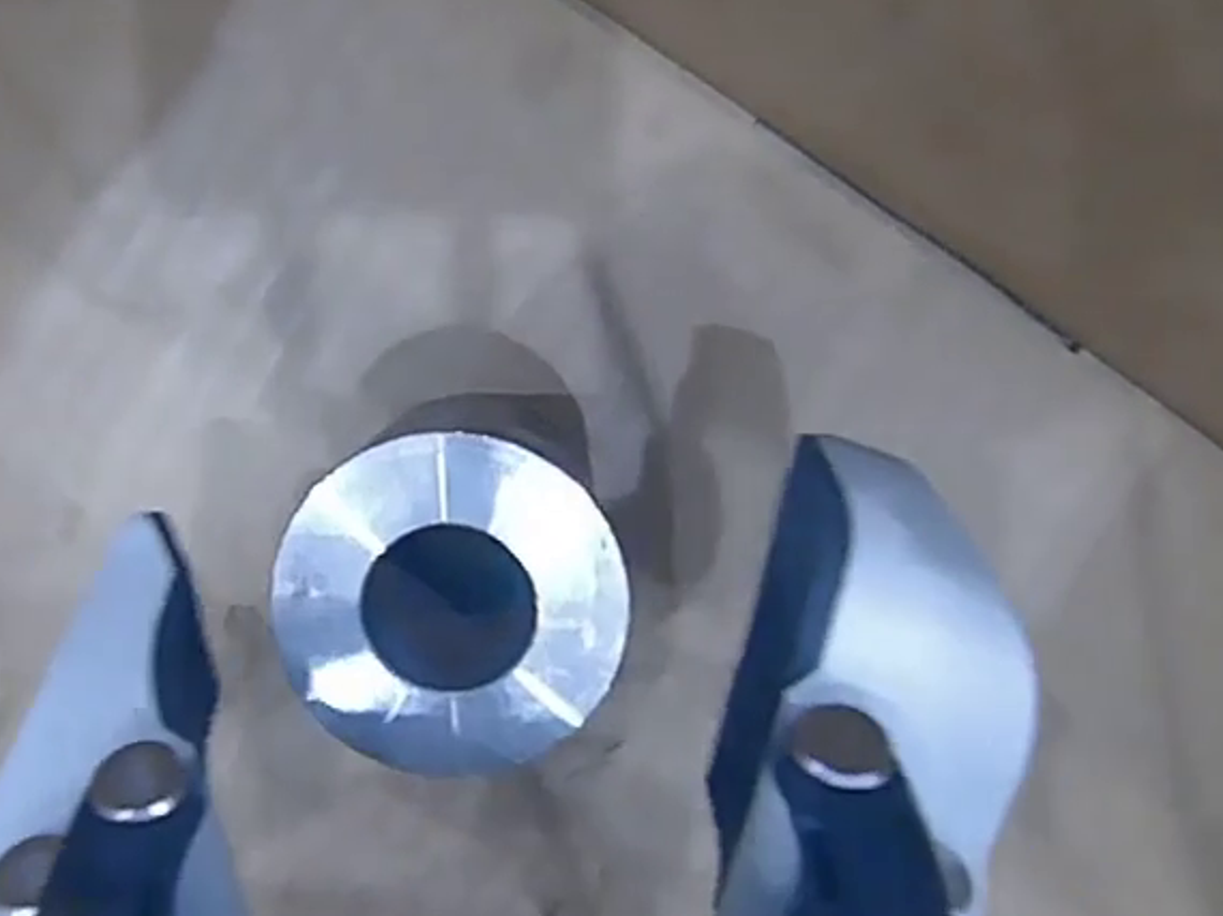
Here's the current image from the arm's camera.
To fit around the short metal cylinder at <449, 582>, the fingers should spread 0.038 m.
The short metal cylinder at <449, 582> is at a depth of 0.117 m.
